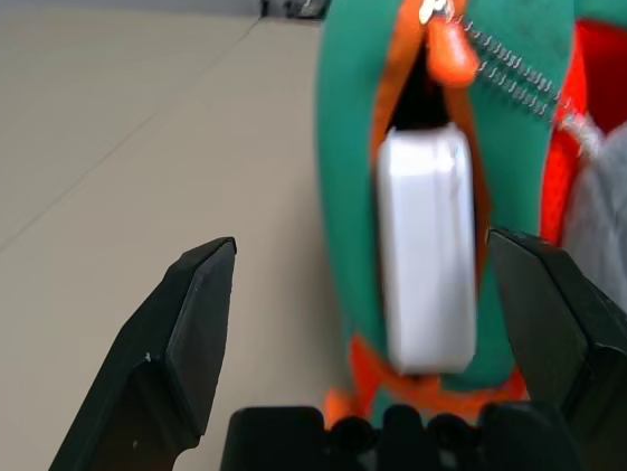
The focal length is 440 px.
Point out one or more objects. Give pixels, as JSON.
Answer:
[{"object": "pencil case", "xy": [426, 241]}]

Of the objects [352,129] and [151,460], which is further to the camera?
[352,129]

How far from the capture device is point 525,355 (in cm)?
9.6

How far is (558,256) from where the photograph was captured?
94 mm

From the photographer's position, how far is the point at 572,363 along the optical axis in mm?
77

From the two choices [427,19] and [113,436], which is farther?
[427,19]

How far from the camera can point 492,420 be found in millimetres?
63

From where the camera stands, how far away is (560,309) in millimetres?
82

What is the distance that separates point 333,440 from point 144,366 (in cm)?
3.5

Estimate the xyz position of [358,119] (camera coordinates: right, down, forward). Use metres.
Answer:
(0.017, -0.044, 0.166)

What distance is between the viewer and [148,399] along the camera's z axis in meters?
0.079

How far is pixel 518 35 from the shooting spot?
0.461 feet

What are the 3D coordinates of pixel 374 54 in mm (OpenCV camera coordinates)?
(22, -65, 157)

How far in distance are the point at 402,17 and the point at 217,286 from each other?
0.364ft

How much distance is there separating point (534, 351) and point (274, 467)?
0.062 metres

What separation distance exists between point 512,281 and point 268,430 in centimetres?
7.0

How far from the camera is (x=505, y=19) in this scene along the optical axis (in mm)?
141

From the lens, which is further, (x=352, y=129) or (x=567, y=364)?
(x=352, y=129)
